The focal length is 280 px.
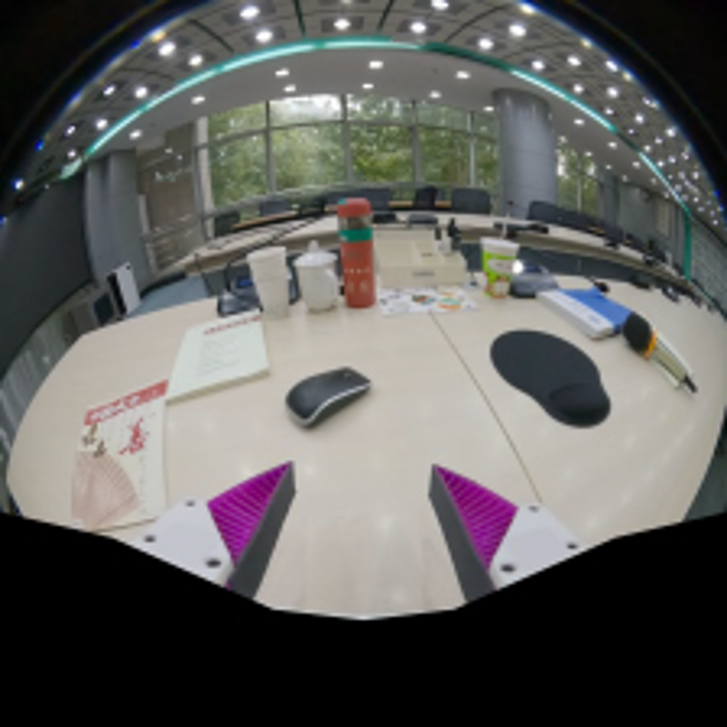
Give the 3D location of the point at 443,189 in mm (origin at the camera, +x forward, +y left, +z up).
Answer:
(4808, -1597, 3491)

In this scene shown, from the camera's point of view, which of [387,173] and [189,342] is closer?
[189,342]

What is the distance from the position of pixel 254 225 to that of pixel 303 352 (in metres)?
3.454

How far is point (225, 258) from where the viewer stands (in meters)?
1.538

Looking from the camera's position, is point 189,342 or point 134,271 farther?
point 134,271

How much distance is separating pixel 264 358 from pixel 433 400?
263mm

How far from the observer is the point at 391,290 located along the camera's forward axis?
664 millimetres

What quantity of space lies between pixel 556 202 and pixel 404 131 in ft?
10.185

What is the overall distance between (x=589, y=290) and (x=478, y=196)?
277.4cm

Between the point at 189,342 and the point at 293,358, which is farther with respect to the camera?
the point at 189,342

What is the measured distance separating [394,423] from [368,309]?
0.317 metres

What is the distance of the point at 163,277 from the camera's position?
409.1cm

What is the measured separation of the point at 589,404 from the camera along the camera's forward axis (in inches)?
11.50

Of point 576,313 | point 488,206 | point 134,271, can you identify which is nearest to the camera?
point 576,313

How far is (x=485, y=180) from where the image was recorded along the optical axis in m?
4.652

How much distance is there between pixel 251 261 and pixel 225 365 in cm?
21.2

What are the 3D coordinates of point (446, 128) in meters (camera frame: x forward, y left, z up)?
(3.975, -1.643, 4.680)

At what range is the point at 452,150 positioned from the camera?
4.295m

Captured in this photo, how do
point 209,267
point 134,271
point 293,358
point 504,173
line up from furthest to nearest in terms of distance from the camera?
point 134,271 > point 504,173 > point 209,267 > point 293,358

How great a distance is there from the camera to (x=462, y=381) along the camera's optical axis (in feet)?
1.227

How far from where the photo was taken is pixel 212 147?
3425 mm

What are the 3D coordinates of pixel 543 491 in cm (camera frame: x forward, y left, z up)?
(22.1, -18.1, -13.0)

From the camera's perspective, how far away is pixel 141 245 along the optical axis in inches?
140.55
